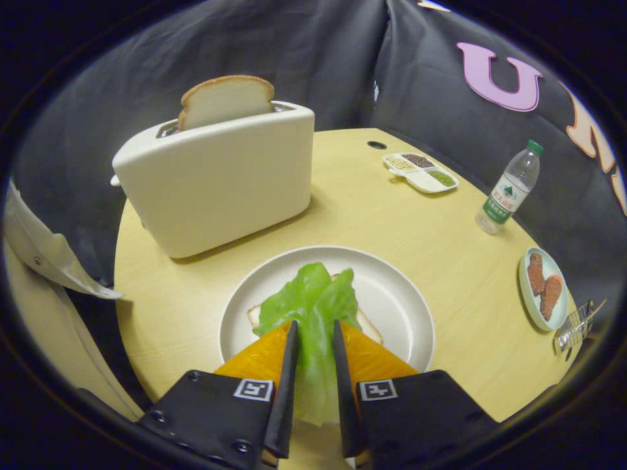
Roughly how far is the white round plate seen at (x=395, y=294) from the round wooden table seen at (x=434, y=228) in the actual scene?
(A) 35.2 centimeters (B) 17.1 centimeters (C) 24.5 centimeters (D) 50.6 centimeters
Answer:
(B) 17.1 centimeters
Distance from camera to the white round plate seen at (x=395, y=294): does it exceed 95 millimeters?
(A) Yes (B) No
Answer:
(A) Yes
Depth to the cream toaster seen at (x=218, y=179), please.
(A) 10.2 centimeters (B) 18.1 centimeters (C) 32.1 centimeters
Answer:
(B) 18.1 centimeters
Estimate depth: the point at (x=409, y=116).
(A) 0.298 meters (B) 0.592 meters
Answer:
(B) 0.592 meters
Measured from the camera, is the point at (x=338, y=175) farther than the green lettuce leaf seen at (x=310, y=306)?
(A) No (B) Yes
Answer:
(B) Yes
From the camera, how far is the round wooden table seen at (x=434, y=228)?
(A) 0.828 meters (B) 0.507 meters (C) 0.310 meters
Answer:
(C) 0.310 meters
